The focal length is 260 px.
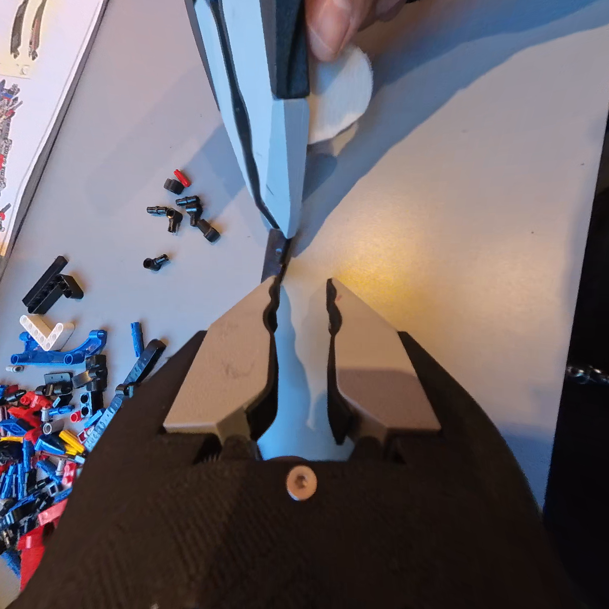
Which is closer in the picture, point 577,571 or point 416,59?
point 577,571

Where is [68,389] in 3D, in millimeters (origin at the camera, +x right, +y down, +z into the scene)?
(-169, 61, 183)

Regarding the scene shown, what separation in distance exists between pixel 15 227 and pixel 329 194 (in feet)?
0.853

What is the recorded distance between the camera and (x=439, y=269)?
0.143 m

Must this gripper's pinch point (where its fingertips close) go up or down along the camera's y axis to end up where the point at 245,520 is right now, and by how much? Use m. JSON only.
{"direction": "down", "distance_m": 0.053}

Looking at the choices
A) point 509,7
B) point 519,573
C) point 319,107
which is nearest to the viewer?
point 519,573

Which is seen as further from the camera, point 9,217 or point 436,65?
point 9,217

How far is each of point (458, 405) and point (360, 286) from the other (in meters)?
0.091

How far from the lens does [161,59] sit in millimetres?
202

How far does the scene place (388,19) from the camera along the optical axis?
0.133 m

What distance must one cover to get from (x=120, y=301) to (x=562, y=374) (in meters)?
0.269

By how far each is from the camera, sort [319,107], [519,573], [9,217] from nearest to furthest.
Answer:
[519,573]
[319,107]
[9,217]

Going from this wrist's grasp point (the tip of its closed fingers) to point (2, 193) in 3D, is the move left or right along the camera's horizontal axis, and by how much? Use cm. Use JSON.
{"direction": "left", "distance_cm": 25.5}

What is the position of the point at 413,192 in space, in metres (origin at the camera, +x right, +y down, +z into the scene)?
(0.064, -0.066, 0.150)

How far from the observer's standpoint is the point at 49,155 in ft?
0.716

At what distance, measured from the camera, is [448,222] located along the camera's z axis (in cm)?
14.4

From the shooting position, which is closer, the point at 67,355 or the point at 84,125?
the point at 67,355

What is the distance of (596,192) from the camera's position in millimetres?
133

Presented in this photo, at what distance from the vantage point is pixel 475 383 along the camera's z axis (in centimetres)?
13.3

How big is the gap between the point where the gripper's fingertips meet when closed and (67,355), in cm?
16.6

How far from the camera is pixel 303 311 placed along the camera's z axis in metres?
0.157

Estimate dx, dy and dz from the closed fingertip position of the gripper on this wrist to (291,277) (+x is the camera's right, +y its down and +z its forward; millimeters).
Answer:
(-8, -2, 8)

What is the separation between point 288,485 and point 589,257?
0.179 m

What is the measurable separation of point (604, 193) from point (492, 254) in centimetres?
6.2

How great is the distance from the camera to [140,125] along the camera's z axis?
0.199 metres

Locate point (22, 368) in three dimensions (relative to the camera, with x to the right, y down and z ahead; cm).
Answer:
(-21.6, 4.9, 19.6)

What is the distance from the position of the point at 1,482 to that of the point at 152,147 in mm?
268
